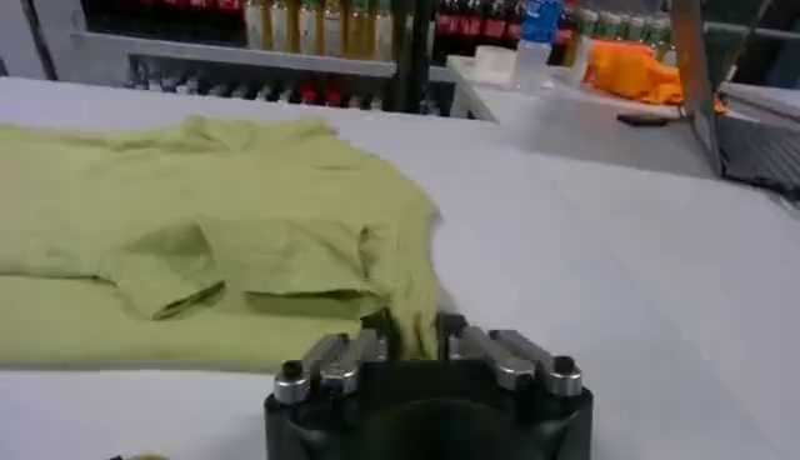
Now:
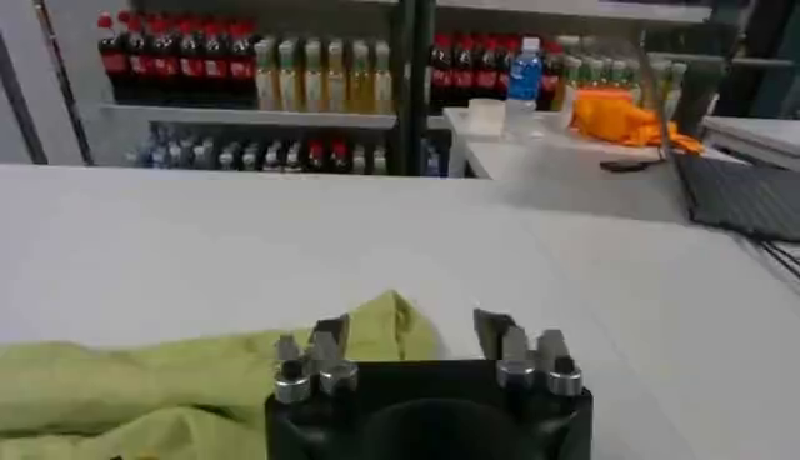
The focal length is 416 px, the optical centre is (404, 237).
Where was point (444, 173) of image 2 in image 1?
hidden
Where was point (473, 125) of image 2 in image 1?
[479, 73]
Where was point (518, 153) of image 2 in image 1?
[527, 102]
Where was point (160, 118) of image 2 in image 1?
[139, 50]
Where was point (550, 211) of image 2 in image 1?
[565, 158]
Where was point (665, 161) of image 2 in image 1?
[688, 118]
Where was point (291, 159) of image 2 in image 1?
hidden
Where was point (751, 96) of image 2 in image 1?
[769, 66]
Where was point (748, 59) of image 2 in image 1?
[769, 30]
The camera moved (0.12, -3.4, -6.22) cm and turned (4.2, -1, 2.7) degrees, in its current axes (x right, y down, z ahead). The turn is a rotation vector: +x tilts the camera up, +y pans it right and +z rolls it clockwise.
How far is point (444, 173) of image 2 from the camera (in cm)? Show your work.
In image 1: hidden, so can't triangulate
Depth by eye: about 143.5 cm
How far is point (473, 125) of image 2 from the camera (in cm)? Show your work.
In image 1: (479, 73)
Lens distortion: small
With the camera's turn undone = (479, 73) rotated by (-4.2, 1, -2.7) degrees = (478, 103)
Parallax in y = 103 - 125 = -22 px
Pixels from centre = 103 - 237 = -134 px
Depth = (focal length * move down - pixels from centre * move ahead) / parallax = (416 * (-3.4) - (-134) * (-6.22)) / (-22) = (-1414.4 - 833.48) / (-22) = -2247.88 / (-22) = 102.2 cm
